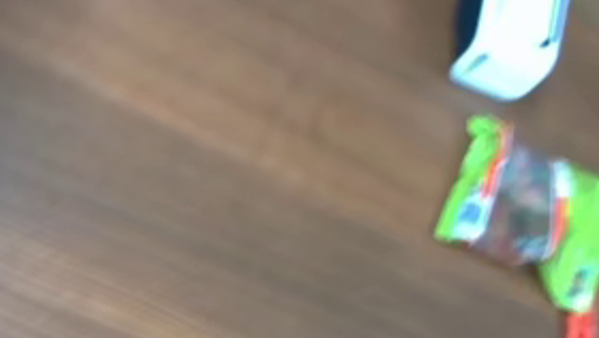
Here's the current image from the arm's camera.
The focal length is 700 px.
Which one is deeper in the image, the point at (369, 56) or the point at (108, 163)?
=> the point at (369, 56)
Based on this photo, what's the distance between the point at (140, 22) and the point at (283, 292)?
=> 9.2 inches
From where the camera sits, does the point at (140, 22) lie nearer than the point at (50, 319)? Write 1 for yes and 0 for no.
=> 0
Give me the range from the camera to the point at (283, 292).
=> 20.0 inches
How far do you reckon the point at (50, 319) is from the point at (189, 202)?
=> 4.8 inches
